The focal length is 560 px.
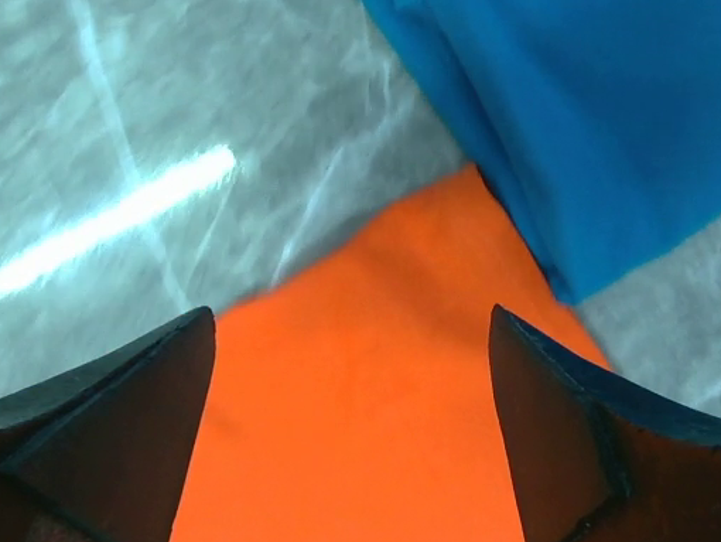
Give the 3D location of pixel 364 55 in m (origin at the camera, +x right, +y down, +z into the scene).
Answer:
(0.001, -0.075, 0.191)

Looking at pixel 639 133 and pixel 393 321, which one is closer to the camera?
pixel 639 133

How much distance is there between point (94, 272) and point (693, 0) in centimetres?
22.5

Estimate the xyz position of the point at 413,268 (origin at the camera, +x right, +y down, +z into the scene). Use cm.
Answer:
(2.0, -0.1, 21.2)

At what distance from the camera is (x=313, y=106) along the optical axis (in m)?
0.196

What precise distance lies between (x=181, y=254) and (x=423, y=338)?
99 mm

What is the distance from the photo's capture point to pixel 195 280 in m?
0.214

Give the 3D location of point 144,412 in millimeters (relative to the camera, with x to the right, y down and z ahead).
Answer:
(-40, 27, 105)

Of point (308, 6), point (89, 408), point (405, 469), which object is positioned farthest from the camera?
point (405, 469)

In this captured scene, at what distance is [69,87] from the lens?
19.2cm

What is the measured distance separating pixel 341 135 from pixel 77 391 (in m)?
0.134

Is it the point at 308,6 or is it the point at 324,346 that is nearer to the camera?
the point at 308,6

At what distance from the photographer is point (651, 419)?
0.076m

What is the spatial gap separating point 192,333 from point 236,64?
10.5 centimetres

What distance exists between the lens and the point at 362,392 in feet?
0.752

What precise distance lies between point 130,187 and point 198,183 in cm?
2.5

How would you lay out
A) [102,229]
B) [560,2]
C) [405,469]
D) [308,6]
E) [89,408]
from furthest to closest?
[405,469] > [102,229] > [308,6] > [560,2] > [89,408]

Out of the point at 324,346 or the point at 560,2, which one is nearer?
the point at 560,2

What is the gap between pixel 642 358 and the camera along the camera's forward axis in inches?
9.00

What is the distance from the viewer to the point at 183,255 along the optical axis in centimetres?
21.1

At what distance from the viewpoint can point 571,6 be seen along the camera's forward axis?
0.165m

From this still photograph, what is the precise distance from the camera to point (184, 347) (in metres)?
0.126

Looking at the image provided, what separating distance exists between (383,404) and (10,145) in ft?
0.562
